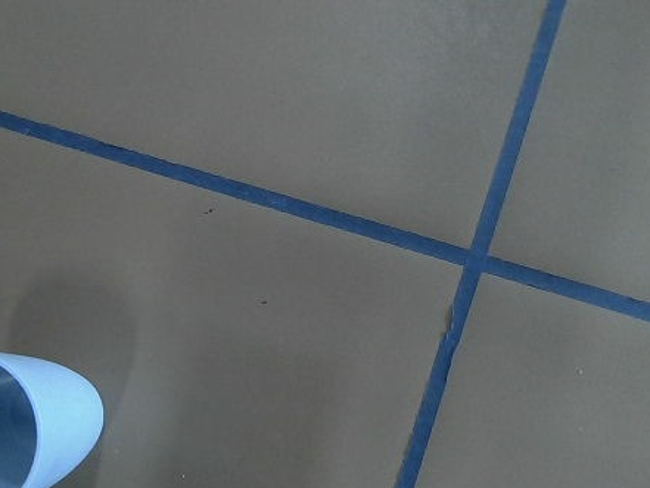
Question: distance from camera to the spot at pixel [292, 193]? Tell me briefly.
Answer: Approximately 40.8cm.

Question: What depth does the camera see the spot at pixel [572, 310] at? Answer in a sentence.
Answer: The camera is 38.8cm from the spot at pixel [572, 310].

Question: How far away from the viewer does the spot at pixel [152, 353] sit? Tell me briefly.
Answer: Estimated at 39.7cm.

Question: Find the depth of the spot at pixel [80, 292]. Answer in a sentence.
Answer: It's 40.5cm away.

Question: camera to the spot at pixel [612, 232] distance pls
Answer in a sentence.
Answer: The depth is 39.4cm.

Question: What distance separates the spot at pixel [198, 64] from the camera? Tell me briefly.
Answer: Roughly 42.4cm from the viewpoint.

